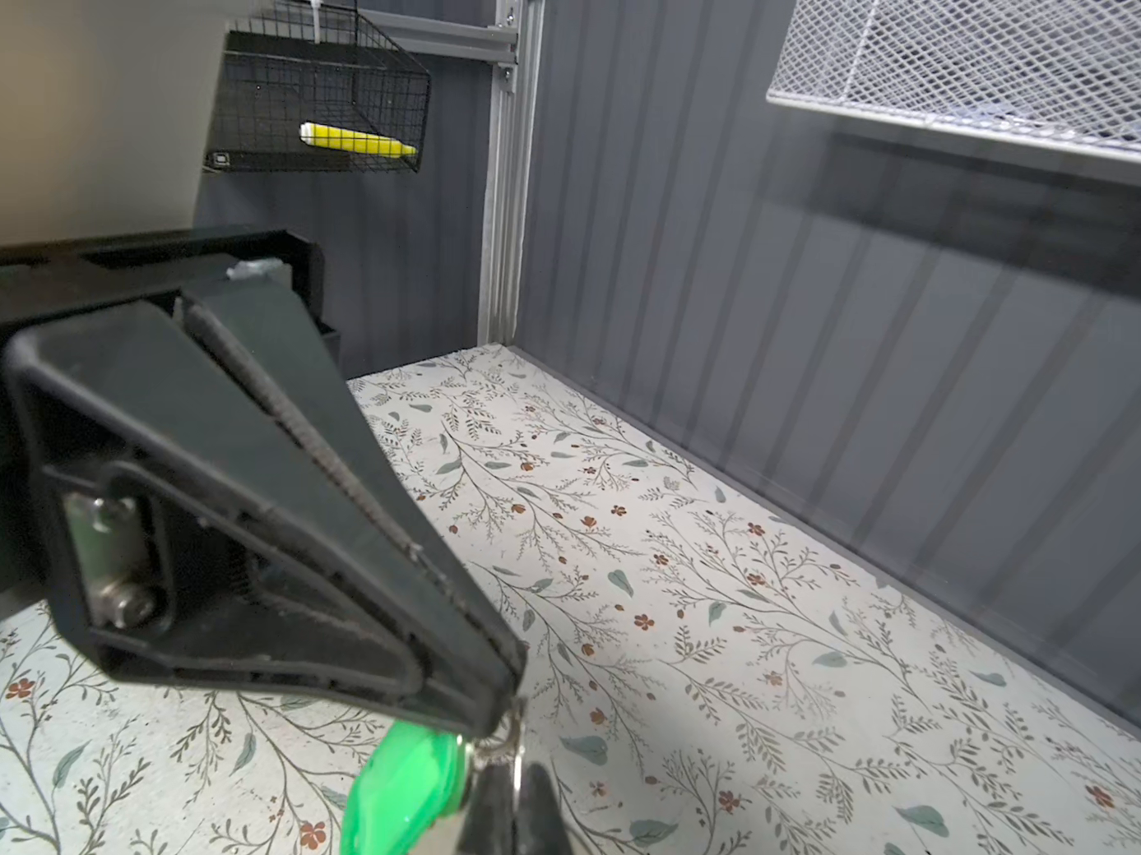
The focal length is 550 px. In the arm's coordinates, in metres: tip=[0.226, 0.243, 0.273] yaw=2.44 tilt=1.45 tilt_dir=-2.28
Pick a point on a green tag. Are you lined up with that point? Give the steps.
Green tag: pixel (395, 820)
Going straight down, the gripper lands at: (509, 796)
Gap right in the picture ≈ -0.020 m
Gap up in the picture ≈ 0.000 m
Picture right, in the arm's axes = (cos(yaw), sin(yaw)) = (cos(2.44), sin(2.44)) = (-0.764, 0.645)
Picture up, in the arm's axes = (-sin(yaw), cos(yaw)) = (-0.645, -0.764)
Move = gap right × picture right + gap up × picture up = -0.020 × (-0.764, 0.645) + 0.000 × (-0.645, -0.764) = (0.015, -0.013) m
Target = tip + move = (0.226, 0.243) + (0.015, -0.013) = (0.241, 0.230) m
Length of the move = √(0.015² + (-0.013)²) = 0.01985 m
Lined up (within 0.02 m)? 0.01985 < 0.02, so yes
